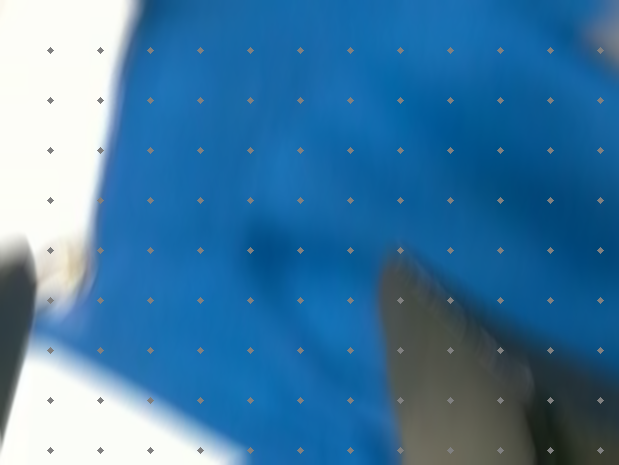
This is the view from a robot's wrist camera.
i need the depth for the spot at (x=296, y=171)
Estimated at 26.7 cm.
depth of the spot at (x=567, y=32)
Around 24.1 cm.
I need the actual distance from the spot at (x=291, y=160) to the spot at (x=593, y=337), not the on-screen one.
The distance is about 11.4 cm.
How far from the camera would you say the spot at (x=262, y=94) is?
About 26.2 cm from the camera.
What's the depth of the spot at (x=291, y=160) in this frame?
That's 26.6 cm.
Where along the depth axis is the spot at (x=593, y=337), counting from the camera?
About 25.9 cm.
